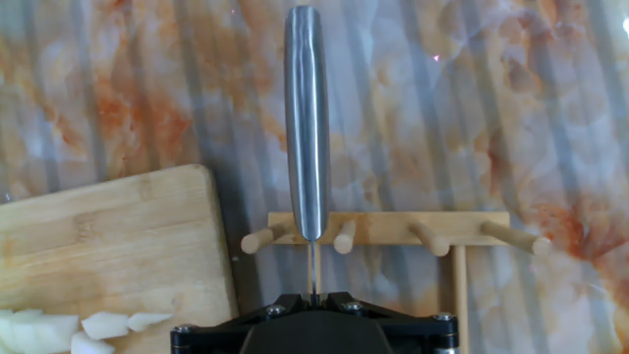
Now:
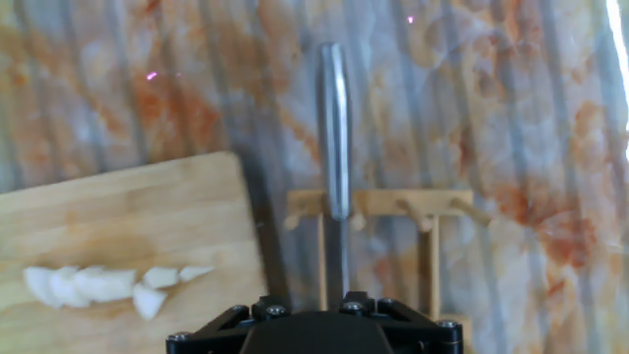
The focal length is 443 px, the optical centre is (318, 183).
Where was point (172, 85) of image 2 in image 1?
[138, 88]
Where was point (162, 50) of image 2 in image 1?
[130, 49]
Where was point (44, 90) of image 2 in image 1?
out of view
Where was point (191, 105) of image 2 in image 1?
[158, 112]
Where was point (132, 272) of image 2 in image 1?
[74, 318]
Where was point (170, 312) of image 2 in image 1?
out of view
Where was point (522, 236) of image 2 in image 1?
[578, 274]
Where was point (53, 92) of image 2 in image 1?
[6, 101]
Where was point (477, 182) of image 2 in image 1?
[513, 201]
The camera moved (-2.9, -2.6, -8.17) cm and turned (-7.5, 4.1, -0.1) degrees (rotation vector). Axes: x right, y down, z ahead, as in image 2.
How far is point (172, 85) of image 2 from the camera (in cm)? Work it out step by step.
Same point in image 1: (138, 88)
Lens distortion: small
Without the rotation = (138, 88) rotated by (7.5, -4.1, 0.1) degrees = (92, 20)
Parallax in x = 92 − 172 = -80 px
Pixels from centre = 92 − 318 = -226 px
Depth = (focal length × move right − pixels from centre × move ahead) ÷ parallax = (443 × (-2.9) − (-226) × (-8.17)) ÷ (-80) = (-1284.7 − 1846.42) ÷ (-80) = -3131.12 ÷ (-80) = 39.1 cm
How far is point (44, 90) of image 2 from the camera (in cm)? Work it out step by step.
Same point in image 1: out of view, so can't triangulate
Depth by eye ≈ 39.6 cm
